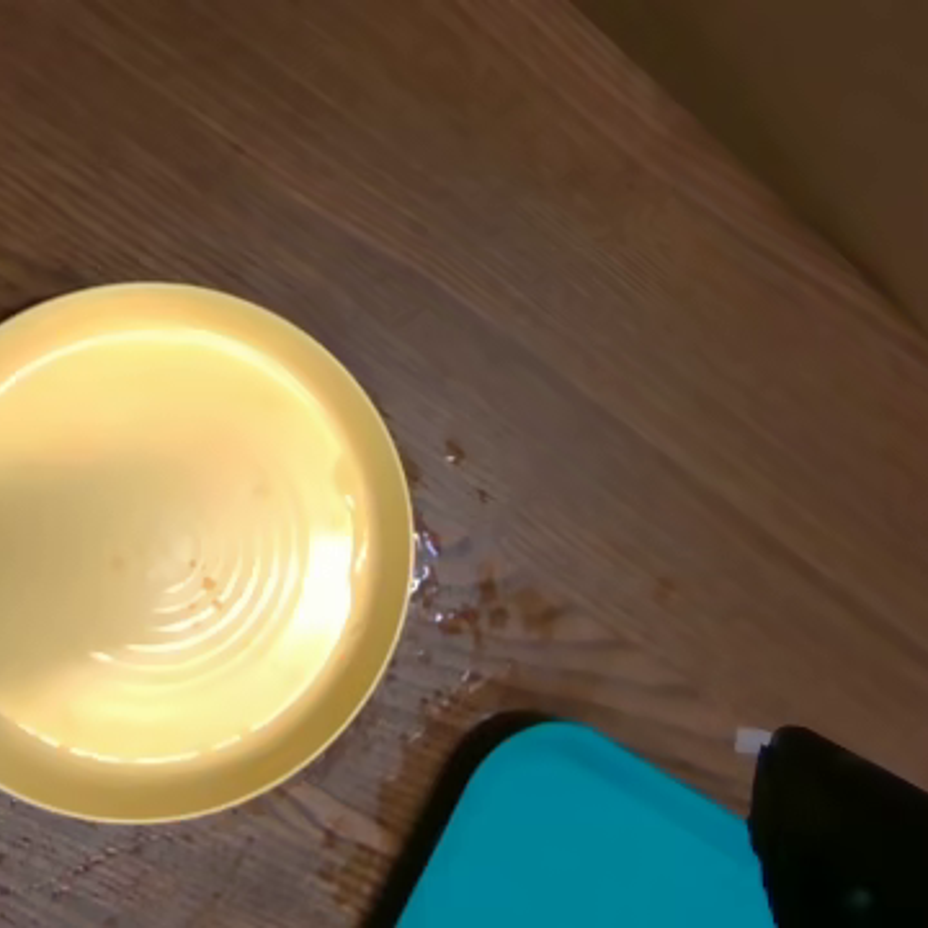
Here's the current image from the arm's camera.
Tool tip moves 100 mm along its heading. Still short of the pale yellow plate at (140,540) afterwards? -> yes
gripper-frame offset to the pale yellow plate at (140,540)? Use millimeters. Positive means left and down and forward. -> [77, 87, 193]
